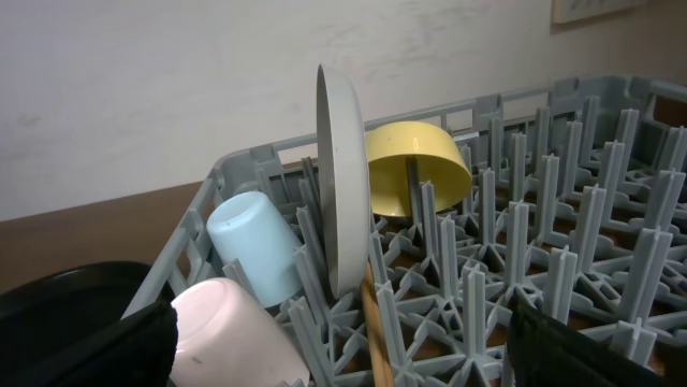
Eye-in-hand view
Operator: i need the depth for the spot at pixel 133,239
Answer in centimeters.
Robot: 51.3
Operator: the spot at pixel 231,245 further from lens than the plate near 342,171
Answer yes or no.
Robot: yes
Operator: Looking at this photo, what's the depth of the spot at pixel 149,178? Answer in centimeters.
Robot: 65.0
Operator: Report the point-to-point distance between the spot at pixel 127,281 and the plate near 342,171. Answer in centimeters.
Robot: 34.5
